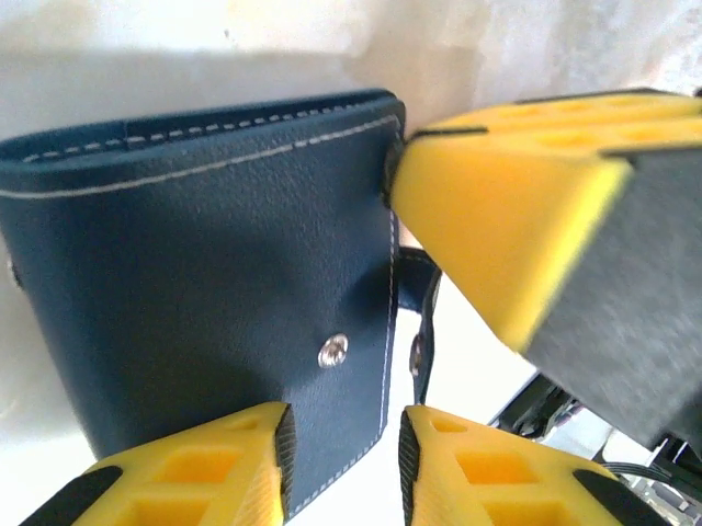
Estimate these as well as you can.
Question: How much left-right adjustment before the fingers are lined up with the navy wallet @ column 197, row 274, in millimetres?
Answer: Left by 24 mm

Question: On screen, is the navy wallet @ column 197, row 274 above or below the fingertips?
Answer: Above

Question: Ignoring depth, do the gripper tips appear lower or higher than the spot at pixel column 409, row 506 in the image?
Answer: Higher

